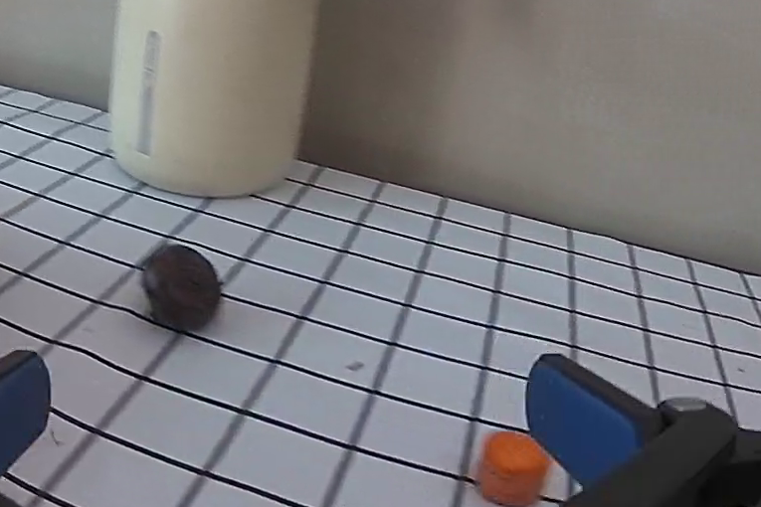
**A point one quarter of the way from the dark wrinkled oval fruit at (178,278) toward the black grid lies on which side of the dark wrinkled oval fruit at (178,278), left or right?**
right

**Which side of the dark wrinkled oval fruit at (178,278) do I nudge, left or right, so it ends up closer to the middle of the image?**
left

